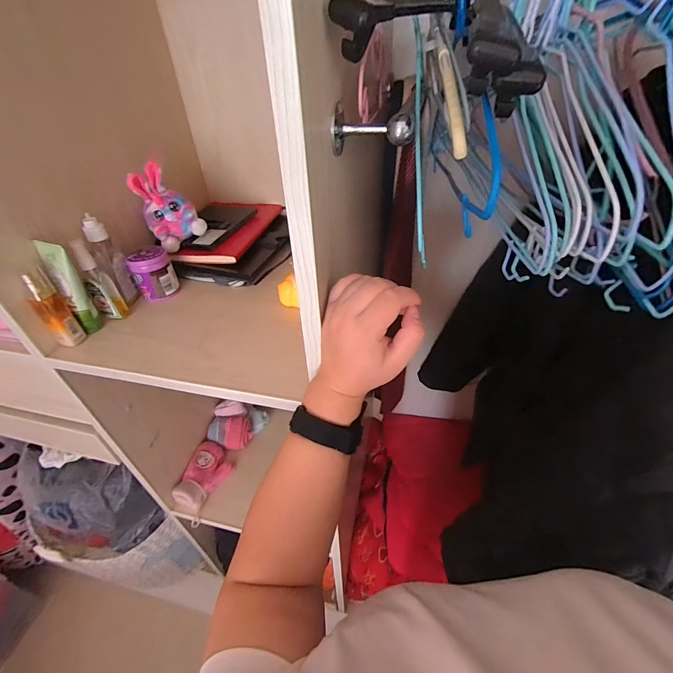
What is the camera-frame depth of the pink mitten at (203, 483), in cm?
85.7
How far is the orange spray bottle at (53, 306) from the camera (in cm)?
46.2
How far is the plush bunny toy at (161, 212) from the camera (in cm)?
58.5
